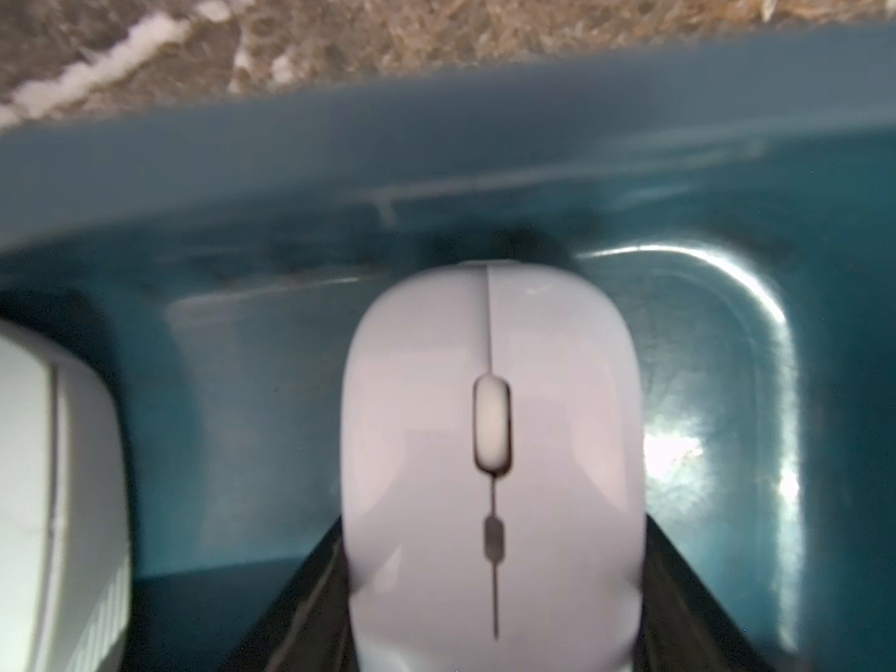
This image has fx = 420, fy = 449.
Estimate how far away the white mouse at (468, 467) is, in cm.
7.4
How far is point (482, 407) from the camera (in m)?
0.073
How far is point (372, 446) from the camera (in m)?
0.074
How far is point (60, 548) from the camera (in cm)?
8.1
